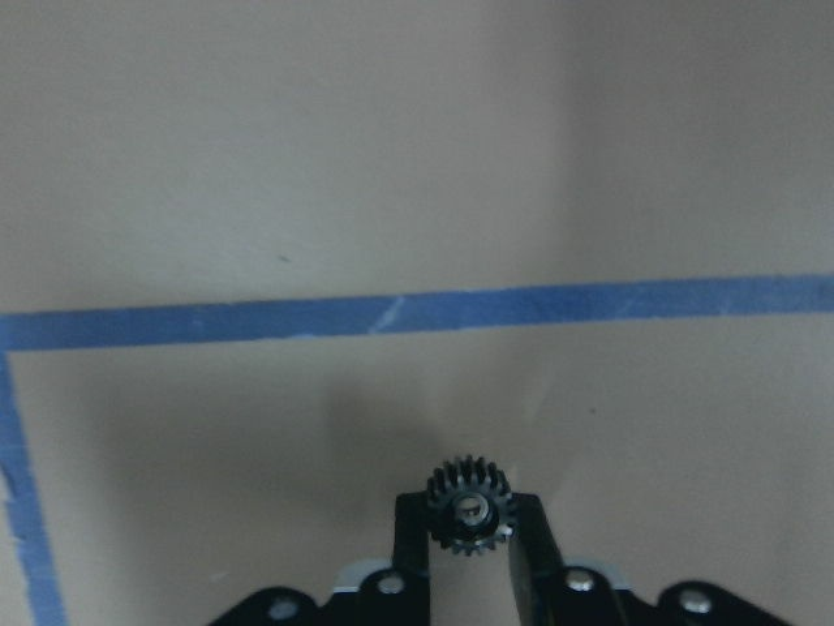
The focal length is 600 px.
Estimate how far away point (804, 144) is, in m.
0.147
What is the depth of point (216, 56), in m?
0.138
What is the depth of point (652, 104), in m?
0.144
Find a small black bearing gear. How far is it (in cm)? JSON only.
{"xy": [467, 494], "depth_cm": 14.9}
